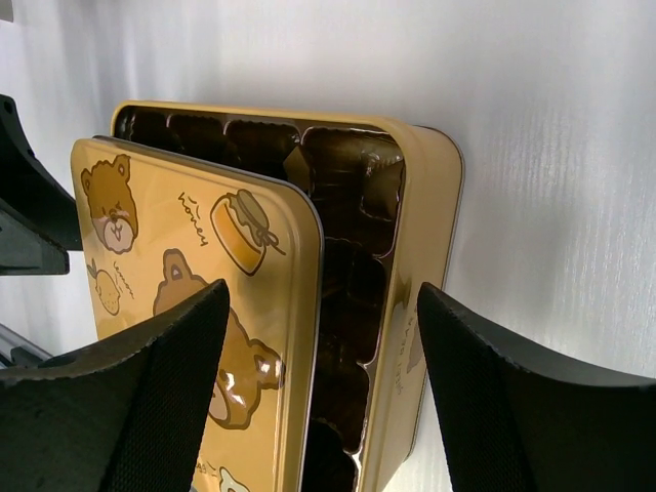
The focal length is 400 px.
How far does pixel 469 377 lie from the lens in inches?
3.86

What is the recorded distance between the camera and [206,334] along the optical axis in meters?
0.12

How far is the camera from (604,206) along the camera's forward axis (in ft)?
0.48

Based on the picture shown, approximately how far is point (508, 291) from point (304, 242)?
95 mm

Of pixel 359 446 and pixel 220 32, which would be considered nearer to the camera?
pixel 359 446

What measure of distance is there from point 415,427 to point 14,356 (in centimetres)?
53.7

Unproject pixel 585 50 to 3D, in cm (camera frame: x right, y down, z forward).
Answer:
(9.1, -6.9, 14.2)

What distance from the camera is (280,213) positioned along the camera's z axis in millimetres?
132

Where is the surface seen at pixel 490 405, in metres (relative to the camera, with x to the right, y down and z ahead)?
(0.035, 0.034, 0.086)

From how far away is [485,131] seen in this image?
16.5 cm

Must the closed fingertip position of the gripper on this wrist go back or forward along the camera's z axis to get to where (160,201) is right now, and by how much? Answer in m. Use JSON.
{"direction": "forward", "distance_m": 0.024}

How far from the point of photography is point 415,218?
0.14 m

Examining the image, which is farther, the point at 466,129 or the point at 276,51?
the point at 276,51

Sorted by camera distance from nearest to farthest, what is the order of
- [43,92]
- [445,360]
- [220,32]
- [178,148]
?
[445,360], [178,148], [220,32], [43,92]

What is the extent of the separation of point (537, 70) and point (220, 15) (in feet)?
0.59

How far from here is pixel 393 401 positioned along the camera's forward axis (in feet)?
0.54

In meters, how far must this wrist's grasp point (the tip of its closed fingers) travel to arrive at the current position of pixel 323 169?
0.05

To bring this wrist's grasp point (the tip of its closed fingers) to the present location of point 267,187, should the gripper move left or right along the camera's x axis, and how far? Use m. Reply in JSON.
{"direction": "left", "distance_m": 0.018}

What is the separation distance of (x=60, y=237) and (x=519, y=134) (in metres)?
0.28

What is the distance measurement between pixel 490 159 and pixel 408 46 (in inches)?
2.45

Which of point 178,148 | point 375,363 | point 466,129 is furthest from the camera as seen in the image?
point 178,148

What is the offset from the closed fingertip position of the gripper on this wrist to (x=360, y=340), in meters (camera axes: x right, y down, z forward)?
(0.015, 0.019, 0.008)

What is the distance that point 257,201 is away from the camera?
5.38 inches

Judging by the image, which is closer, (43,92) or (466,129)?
(466,129)

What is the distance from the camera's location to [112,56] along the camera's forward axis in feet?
0.99

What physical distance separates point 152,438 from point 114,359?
22 millimetres

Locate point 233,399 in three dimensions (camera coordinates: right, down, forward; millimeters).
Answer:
(-41, 66, 171)
